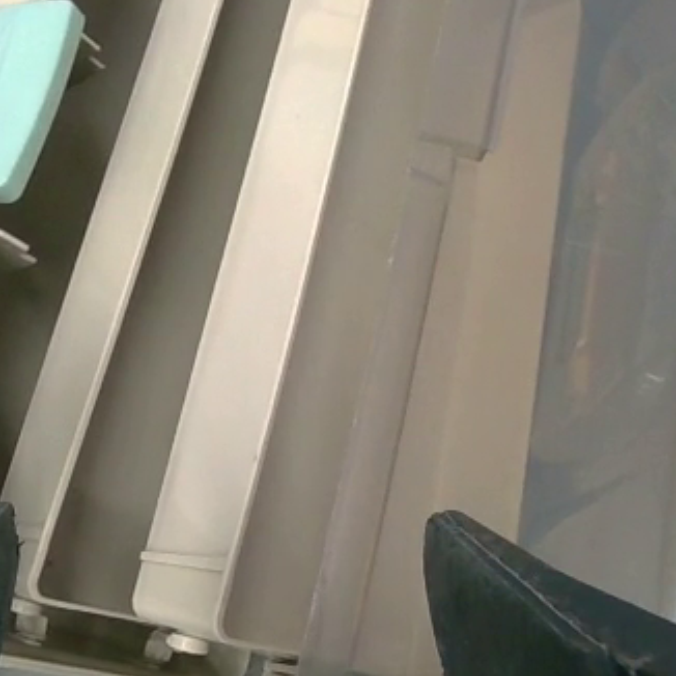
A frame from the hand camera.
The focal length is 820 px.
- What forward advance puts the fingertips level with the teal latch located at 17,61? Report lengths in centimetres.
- 23.3cm.
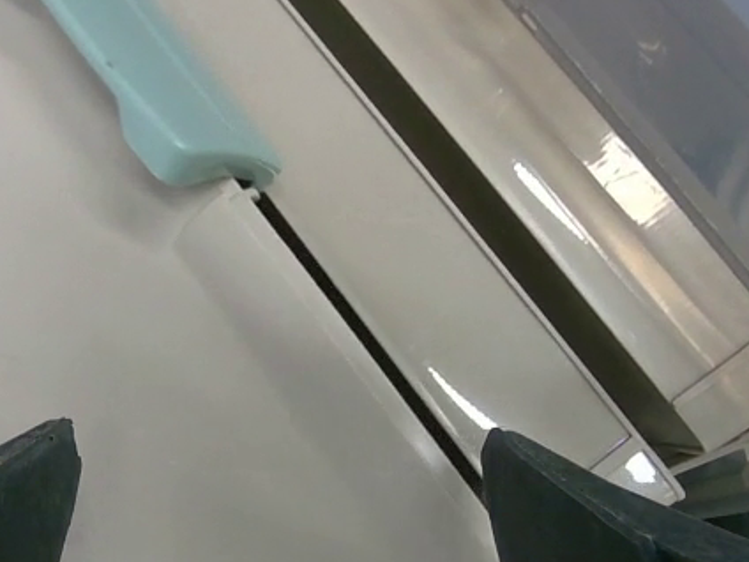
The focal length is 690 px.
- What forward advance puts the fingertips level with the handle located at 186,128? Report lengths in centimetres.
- 6.2cm.
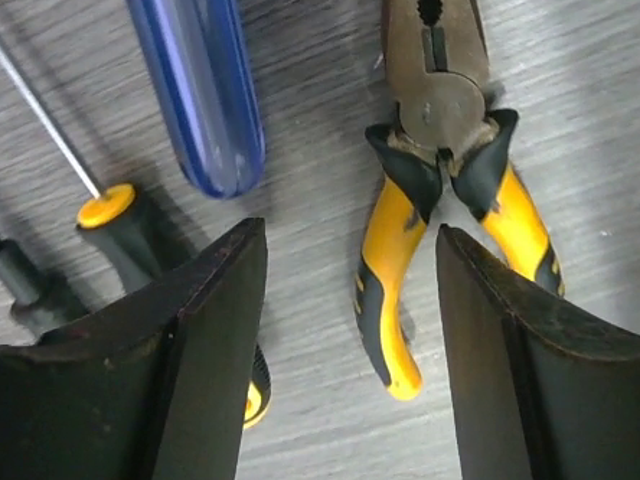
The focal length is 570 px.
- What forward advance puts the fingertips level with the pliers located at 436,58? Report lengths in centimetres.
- 0.8cm.
